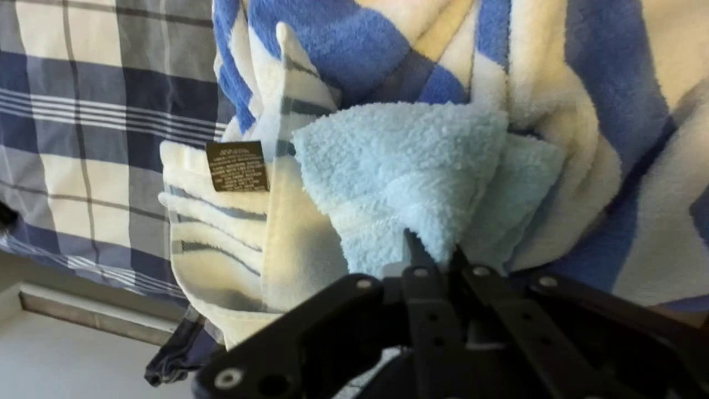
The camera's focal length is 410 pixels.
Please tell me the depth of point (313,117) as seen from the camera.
233mm
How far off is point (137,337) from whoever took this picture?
1509mm
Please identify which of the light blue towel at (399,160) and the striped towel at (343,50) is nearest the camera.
the light blue towel
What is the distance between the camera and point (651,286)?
268mm
